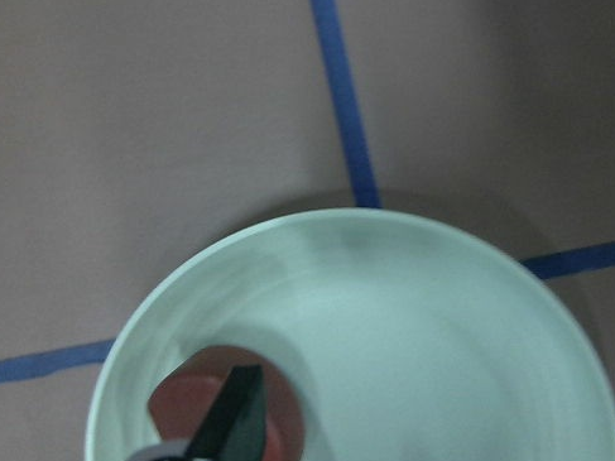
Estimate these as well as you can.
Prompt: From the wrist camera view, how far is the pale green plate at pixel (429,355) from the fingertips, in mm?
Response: Distance is 79 millimeters.

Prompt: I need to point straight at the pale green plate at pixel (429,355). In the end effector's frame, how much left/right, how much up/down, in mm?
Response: Move 2 millimeters to the right and 27 millimeters down.

